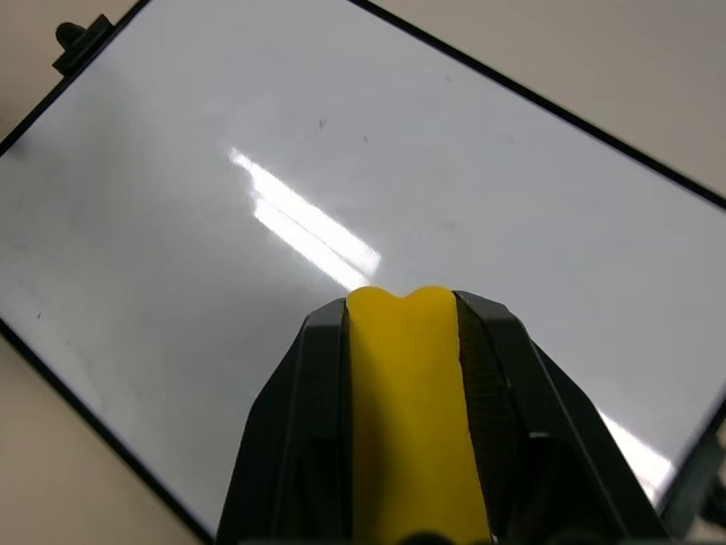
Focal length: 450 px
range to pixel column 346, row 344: 8.5 centimetres
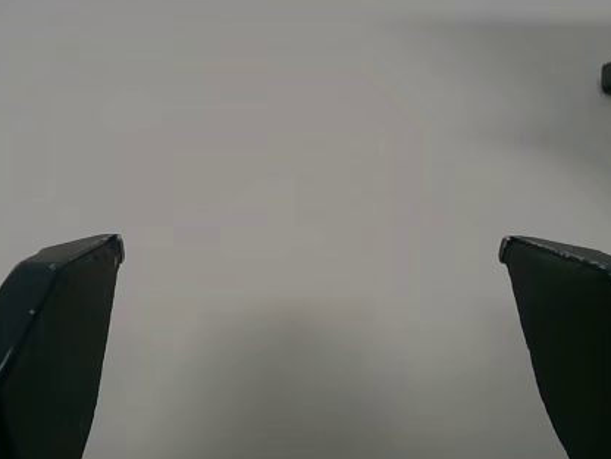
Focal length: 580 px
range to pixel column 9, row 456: 6.0 centimetres
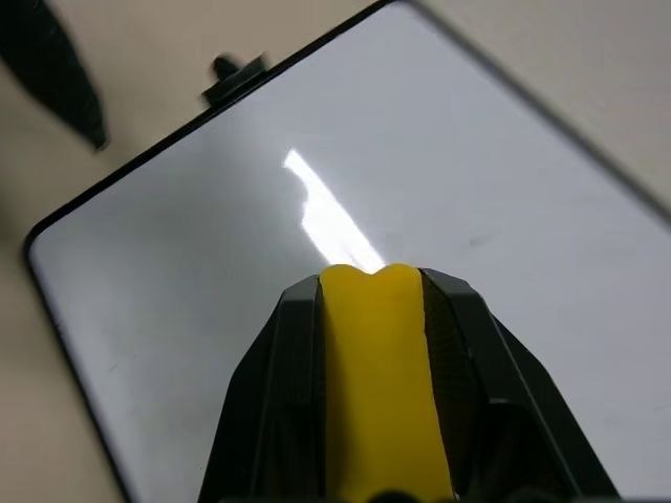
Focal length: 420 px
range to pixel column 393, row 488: 7.8 centimetres
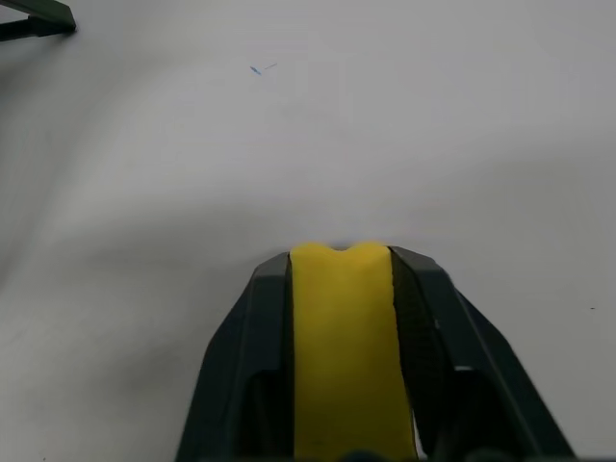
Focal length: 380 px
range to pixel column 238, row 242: 11.0 centimetres
